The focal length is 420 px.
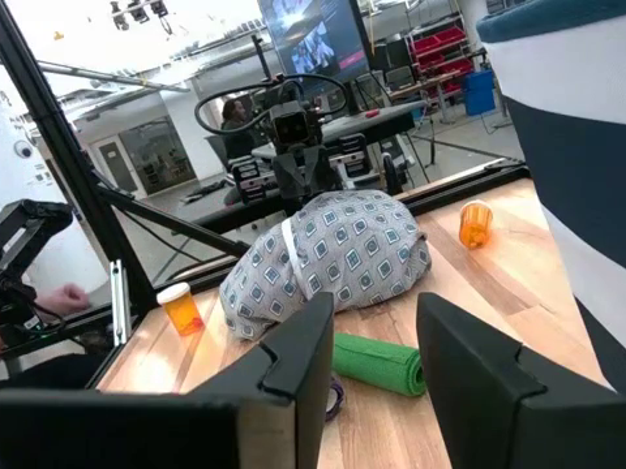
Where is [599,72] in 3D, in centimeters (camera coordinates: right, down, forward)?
(9.0, -5.1, 12.8)

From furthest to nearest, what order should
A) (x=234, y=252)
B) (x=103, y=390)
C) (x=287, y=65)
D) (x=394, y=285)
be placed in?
(x=287, y=65)
(x=234, y=252)
(x=103, y=390)
(x=394, y=285)

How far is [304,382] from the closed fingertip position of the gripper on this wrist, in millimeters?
47

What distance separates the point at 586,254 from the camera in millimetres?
206

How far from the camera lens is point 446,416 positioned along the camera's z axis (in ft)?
0.272

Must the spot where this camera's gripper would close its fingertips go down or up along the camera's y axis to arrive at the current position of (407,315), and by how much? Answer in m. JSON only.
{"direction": "down", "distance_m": 0.072}

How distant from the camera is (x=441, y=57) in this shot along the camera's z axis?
4.650 m

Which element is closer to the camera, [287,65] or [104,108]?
[287,65]

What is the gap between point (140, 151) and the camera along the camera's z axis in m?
5.024

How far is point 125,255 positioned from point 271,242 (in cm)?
37.0

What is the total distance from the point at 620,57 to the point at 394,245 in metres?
0.387

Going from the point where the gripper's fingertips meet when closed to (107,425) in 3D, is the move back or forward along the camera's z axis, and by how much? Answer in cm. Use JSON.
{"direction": "back", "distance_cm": 7.3}

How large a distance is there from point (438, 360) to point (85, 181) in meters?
0.766

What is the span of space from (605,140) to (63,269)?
5.373m

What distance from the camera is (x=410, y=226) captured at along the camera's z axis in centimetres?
51.8

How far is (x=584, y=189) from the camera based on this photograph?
176mm

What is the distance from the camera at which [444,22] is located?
455.7 cm

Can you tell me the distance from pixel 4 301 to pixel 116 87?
468.2cm

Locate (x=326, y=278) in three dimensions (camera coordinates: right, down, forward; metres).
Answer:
(0.017, 0.052, 0.499)

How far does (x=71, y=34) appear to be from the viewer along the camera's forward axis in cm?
453.2

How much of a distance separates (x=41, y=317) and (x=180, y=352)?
43.9cm

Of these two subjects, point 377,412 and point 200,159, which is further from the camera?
point 200,159

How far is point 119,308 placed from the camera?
0.726 meters

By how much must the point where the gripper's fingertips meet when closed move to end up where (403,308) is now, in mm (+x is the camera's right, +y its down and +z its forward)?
(90, 66, 382)

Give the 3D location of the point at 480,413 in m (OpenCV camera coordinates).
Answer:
(0.028, 0.030, 0.068)

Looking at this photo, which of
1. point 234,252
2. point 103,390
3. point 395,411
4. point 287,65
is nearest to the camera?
point 395,411

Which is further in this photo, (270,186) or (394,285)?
(270,186)
